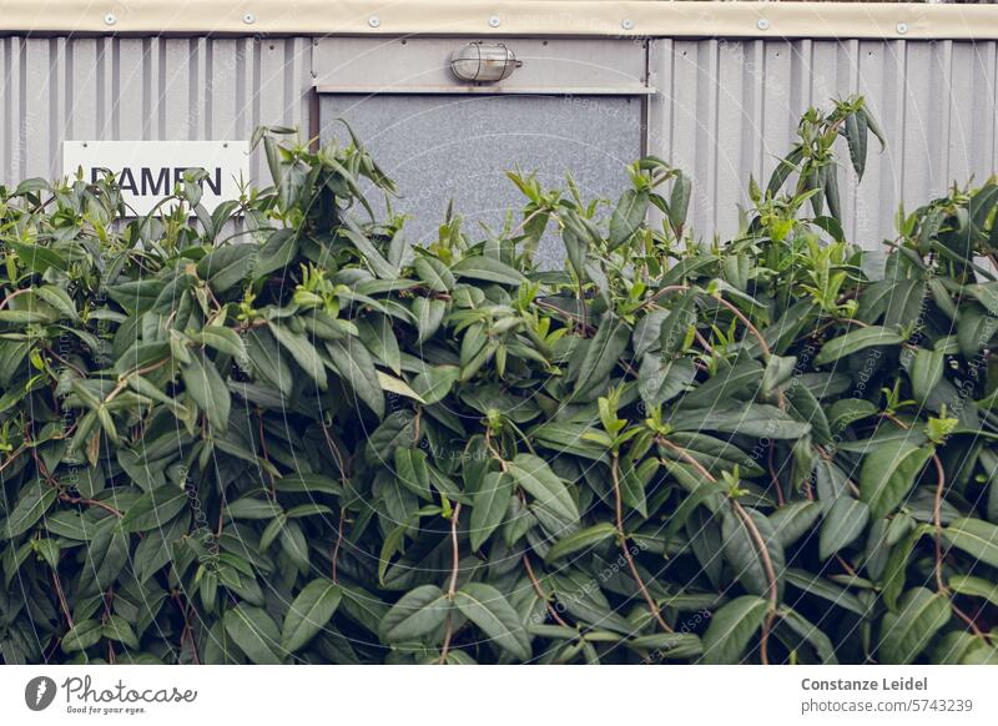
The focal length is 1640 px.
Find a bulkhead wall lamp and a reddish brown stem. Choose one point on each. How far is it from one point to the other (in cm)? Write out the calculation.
Bulkhead wall lamp: at (483, 62), depth ≈ 485.9 cm
Reddish brown stem: at (628, 551), depth ≈ 293.7 cm
Offset in the image plane ≈ 125.5 cm
Depth offset = 485.9 − 293.7 = 192.2 cm
Straight-line distance = √(offset in the image plane² + depth offset²) = √(125.5² + 192.2²) = 229.5 cm
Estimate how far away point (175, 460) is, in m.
2.959
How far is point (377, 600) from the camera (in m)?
2.961
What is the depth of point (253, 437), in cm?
297.5
